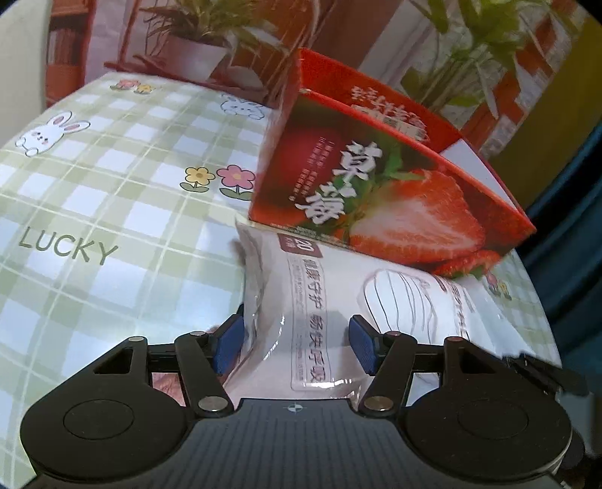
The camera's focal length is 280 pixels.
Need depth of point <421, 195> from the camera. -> Roughly 0.214 metres from the viewpoint.
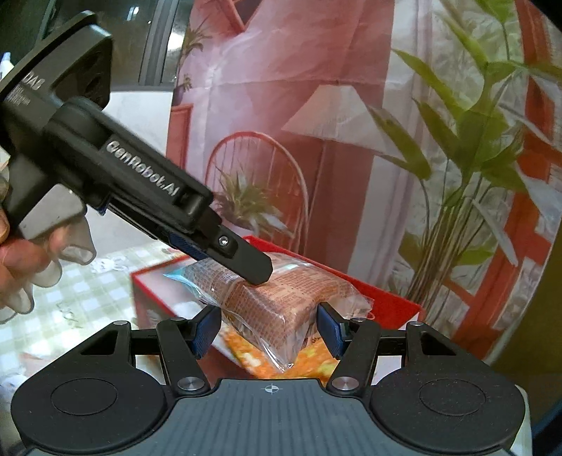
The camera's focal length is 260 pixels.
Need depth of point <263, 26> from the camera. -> Roughly 0.550 metres from the viewpoint.
